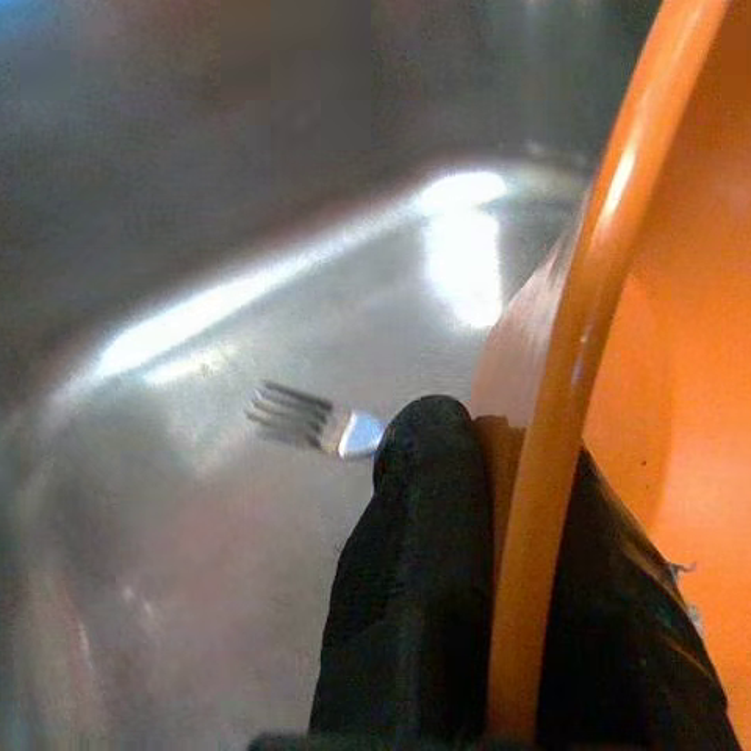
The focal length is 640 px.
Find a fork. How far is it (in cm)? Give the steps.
Pixel: (304, 420)
Opposite edges: (306, 448), (322, 397)
Apparent span = √((322 - 306)² + (448 - 397)²) = 53 px
Actual span ≈ 2.4 cm
Distance from the camera = focal length · actual span / apparent span = 640 · 2.4 / 53 = 29.0 cm
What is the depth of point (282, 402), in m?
0.28
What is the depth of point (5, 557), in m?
0.23
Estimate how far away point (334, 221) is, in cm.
30.2
